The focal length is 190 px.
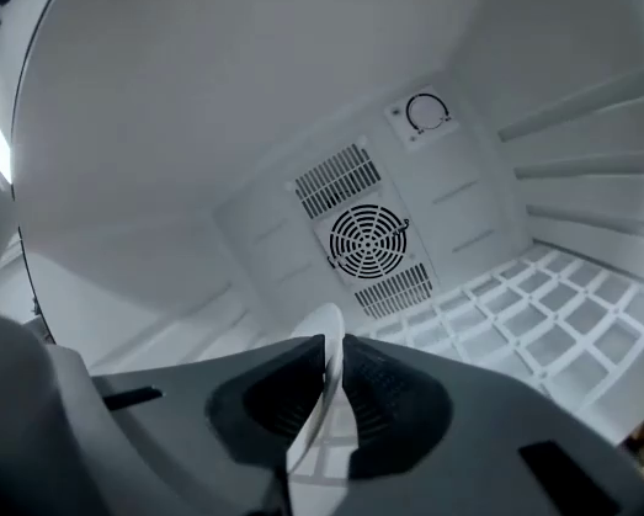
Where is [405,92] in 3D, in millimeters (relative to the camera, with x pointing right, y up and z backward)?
(84, 168, -138)

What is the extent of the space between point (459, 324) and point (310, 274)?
0.198m

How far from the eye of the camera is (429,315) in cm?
20.5

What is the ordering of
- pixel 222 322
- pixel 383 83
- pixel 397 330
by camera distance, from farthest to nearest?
pixel 397 330 > pixel 222 322 > pixel 383 83

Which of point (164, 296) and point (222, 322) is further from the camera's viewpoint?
point (222, 322)

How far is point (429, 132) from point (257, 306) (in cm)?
28.8

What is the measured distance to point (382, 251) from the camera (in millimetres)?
188

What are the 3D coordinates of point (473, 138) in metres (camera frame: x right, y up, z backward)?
(0.154, 0.120, -0.134)

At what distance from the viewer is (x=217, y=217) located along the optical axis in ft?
0.732

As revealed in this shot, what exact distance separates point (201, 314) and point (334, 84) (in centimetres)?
24.5

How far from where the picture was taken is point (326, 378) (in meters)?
0.105

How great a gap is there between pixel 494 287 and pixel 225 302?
1.065 feet

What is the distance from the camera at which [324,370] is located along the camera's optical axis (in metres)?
0.105

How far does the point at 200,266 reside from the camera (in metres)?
0.190

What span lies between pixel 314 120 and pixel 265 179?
8.4 centimetres

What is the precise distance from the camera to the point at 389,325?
219 millimetres

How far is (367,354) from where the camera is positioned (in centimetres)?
8.3

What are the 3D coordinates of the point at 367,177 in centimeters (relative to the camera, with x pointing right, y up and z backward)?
(4.6, 8.2, -17.6)

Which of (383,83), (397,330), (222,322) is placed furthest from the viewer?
(397,330)

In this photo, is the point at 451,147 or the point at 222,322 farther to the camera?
the point at 222,322

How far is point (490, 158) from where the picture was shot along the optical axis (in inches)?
5.21

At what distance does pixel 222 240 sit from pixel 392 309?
23.1 centimetres

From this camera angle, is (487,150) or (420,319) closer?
(487,150)
